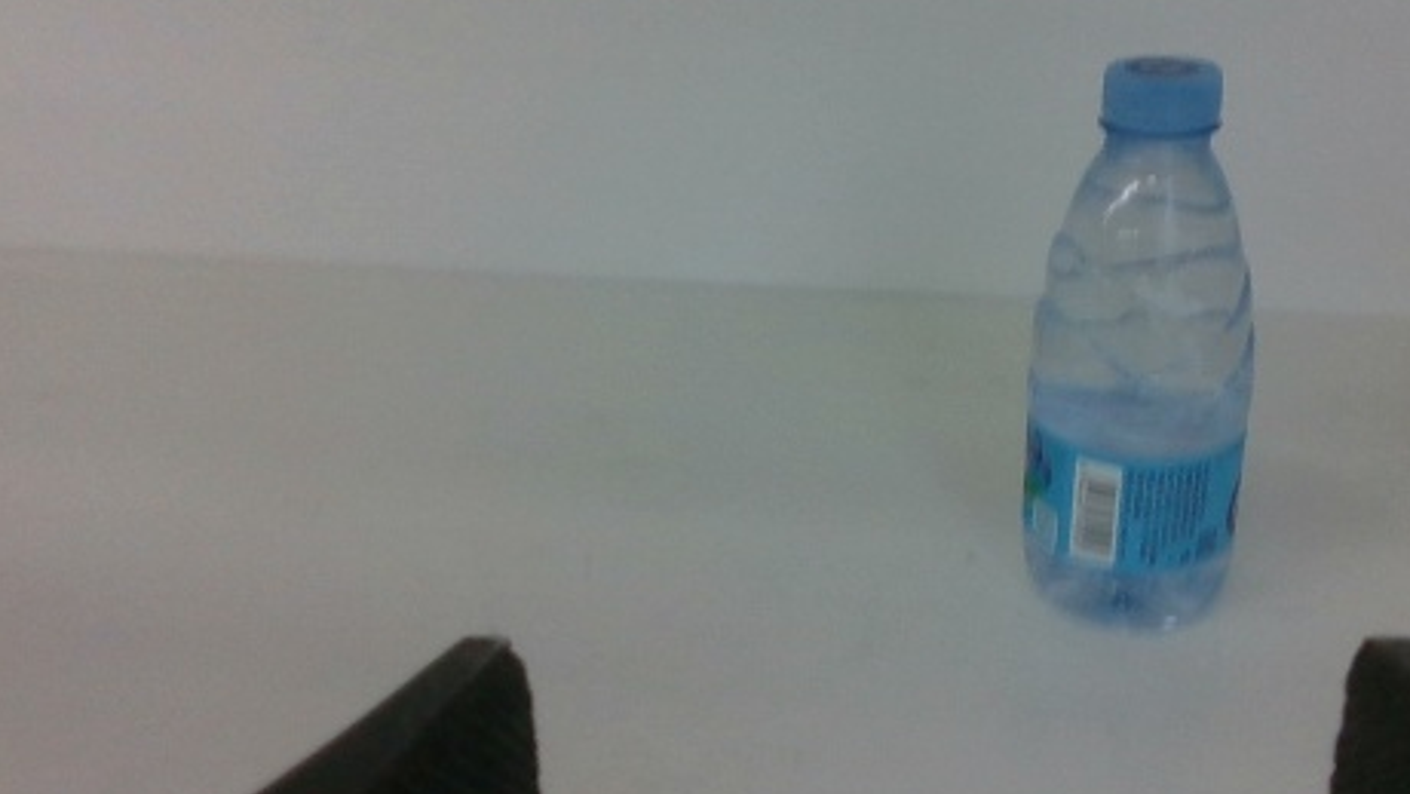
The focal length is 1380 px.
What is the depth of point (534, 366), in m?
0.595
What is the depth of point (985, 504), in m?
0.487
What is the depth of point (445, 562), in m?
0.455
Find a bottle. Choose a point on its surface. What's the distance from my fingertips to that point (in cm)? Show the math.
Where the fingertips would meet: pixel (935, 740), depth ≈ 11.9 cm
Bottle: pixel (1138, 375), depth ≈ 38.4 cm
Forward = object depth - fingertip depth = 38.4 - 11.9 = 26.5 cm
Right of the fingertips ≈ 7.3 cm
Down from the fingertips ≈ -3.0 cm
Straight-line distance = sqrt(forward^2 + right^2 + down^2) = sqrt(26.5^2 + 7.3^2 + (-3.0)^2) = 27.7 cm
